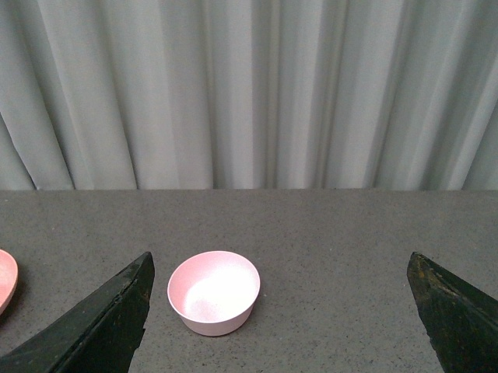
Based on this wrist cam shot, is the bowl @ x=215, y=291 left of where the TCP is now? Yes
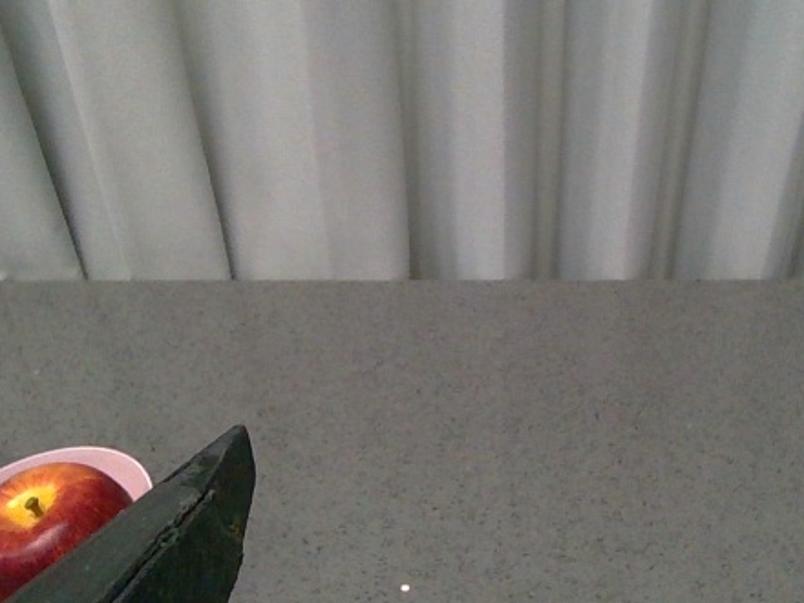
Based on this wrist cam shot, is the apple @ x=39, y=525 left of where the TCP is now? Yes
